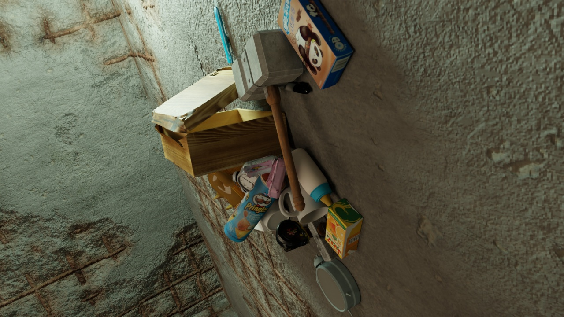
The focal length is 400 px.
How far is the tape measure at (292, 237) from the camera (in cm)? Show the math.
Edges: (275, 236), (309, 236)
True span across the line of sight ≈ 8.1 cm
Apparent span = 309 - 275 = 34 px
Depth = focal length × true span / apparent span = 400 × 8.1 / 34 = 95.3 cm
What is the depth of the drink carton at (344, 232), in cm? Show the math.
Edges: (347, 200), (339, 256)
True span across the line of sight ≈ 11.5 cm
Apparent span = √((347 - 339)² + (256 - 200)²) = 57 px
Depth = focal length × true span / apparent span = 400 × 11.5 / 57 = 80.7 cm
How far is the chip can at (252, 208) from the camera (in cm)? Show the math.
Edges: (268, 174), (224, 233)
True span across the line of sight ≈ 19.8 cm
Apparent span = √((268 - 224)² + (233 - 174)²) = 74 px
Depth = focal length × true span / apparent span = 400 × 19.8 / 74 = 107.0 cm
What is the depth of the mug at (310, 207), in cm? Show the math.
Edges: (282, 191), (318, 219)
True span across the line of sight ≈ 9.9 cm
Apparent span = √((318 - 282)² + (219 - 191)²) = 46 px
Depth = focal length × true span / apparent span = 400 × 9.9 / 46 = 86.1 cm
